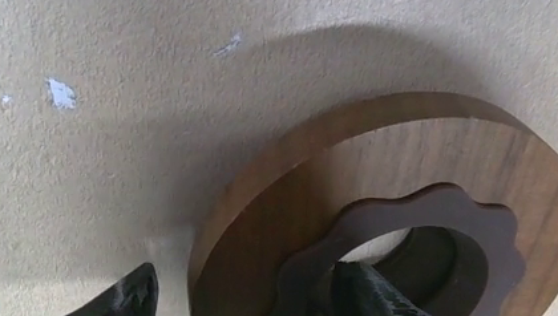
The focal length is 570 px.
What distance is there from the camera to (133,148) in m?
0.131

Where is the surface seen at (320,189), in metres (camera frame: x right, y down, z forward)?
(0.009, 0.006, 0.116)

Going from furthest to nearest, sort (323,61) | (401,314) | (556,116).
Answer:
(556,116)
(323,61)
(401,314)

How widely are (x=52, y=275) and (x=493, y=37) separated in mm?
124

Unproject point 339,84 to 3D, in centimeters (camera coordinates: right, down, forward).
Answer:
(1.4, -1.7, 13.3)

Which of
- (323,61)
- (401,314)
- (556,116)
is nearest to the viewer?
(401,314)

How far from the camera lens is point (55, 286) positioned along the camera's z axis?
14.8 cm

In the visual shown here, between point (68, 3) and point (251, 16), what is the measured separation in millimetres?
36

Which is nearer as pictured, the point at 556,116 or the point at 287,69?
the point at 287,69

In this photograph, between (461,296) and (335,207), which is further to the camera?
(461,296)

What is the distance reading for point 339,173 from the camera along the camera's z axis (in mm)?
114

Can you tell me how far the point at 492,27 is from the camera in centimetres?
13.4

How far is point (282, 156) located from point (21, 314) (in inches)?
3.43

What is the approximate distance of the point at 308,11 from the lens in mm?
122

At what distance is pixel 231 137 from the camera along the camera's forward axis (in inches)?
5.32

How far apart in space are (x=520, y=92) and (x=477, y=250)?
4.3 centimetres

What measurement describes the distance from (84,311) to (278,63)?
0.066 m

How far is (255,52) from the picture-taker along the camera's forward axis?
0.125 metres

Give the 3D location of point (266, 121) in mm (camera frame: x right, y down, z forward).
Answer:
(-3, -8, 135)

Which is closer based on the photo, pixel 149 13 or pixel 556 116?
pixel 149 13

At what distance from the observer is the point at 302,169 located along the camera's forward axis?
0.369 feet

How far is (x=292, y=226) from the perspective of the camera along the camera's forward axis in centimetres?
12.0

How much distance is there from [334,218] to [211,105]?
3.7 cm
